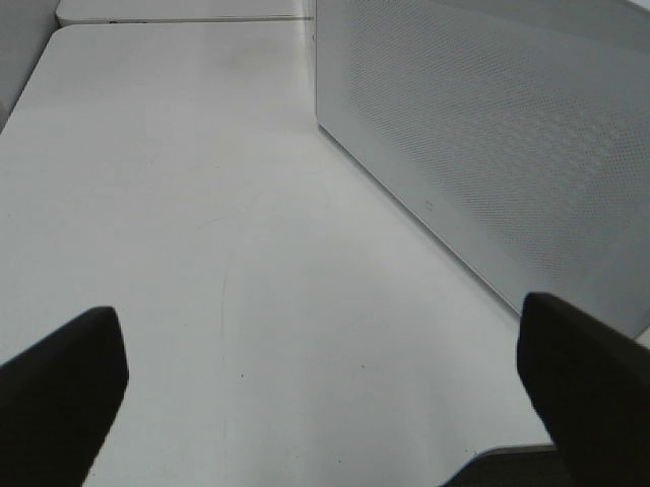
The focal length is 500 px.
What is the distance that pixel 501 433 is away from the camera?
0.35 m

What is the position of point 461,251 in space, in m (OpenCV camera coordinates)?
(0.120, 0.026, 0.435)

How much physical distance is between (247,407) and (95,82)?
0.45 metres

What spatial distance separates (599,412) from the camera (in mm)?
92

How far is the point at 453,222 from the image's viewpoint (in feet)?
1.39

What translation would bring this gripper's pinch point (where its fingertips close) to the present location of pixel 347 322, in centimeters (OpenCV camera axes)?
(2.0, 5.0, 28.6)

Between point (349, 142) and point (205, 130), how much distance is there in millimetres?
165

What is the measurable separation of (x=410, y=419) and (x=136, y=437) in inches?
7.55

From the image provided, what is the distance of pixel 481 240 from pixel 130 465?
0.30m

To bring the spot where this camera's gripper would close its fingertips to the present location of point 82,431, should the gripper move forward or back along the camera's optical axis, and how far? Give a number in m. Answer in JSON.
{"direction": "back", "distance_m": 0.019}

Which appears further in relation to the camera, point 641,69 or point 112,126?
point 112,126

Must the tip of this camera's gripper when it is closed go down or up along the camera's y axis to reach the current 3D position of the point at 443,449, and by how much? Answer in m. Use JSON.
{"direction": "down", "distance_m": 0.125}

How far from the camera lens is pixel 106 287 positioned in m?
0.43

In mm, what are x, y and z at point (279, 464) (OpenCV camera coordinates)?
(-29, 163, 339)

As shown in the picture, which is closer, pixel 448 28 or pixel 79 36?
pixel 448 28

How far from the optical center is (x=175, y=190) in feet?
1.64

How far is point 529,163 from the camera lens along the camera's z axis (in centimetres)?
32.6

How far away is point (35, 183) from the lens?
504 millimetres

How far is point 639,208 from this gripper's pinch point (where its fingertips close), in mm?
234

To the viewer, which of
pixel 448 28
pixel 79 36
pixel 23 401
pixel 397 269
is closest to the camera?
pixel 23 401

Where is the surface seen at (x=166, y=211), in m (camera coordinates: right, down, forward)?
(-0.150, -0.009, 0.481)

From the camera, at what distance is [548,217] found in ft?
1.09

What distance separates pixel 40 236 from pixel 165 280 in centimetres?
13.1

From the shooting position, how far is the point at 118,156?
1.734 ft

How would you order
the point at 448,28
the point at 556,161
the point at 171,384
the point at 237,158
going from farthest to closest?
the point at 237,158 → the point at 171,384 → the point at 448,28 → the point at 556,161

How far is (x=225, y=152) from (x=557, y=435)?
1.536 feet

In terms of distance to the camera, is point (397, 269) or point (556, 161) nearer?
point (556, 161)
